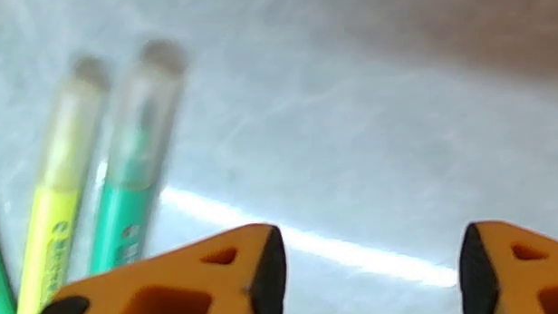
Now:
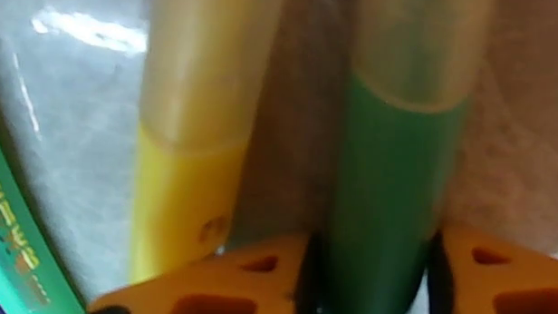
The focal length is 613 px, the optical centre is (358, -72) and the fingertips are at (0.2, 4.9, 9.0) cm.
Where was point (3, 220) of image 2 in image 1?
out of view
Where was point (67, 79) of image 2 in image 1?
[7, 147]
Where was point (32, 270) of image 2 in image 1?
out of view
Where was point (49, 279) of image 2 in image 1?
out of view
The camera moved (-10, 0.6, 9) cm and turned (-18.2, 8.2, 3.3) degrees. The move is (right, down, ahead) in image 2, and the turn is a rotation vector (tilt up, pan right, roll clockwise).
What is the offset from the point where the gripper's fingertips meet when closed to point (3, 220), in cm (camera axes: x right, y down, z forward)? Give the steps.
Same point in image 1: out of view, so can't triangulate
Depth ≈ 7.7 cm
Right of the camera ≈ -5.8 cm
Down from the camera ≈ 4.8 cm
Offset = (right, down, depth) − fingertips = (-5.8, 4.8, 7.7) − (0.2, 4.9, 9.0) = (-6.0, -0.1, -1.3) cm
Between the fingers? no
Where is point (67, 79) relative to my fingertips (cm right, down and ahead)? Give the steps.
Same point in image 1: (7, 147)
Lens distortion: too large to triangulate
Depth ≈ 7.8 cm
Right of the camera ≈ -4.2 cm
Down from the camera ≈ 2.2 cm
Offset = (right, down, depth) − fingertips = (-4.2, 2.2, 7.8) − (0.2, 4.9, 9.0) = (-4.4, -2.7, -1.2) cm
Between the fingers? no
